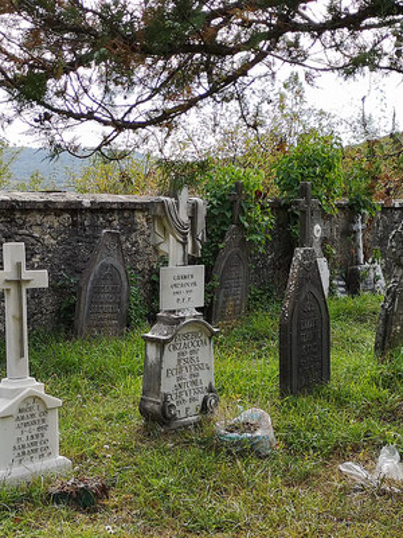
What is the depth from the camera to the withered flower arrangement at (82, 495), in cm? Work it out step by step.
Opposite edges: (47, 491), (108, 495)
Actual size parallel to the image plane ≈ 34.2 cm
Size in the image = sqrt((108 - 47)^2 + (495 - 491)^2) = 61 px
Focal length ≈ 730 px
Depth = focal length * actual size / size in the image = 730 * 34.2 / 61 = 409.3 cm
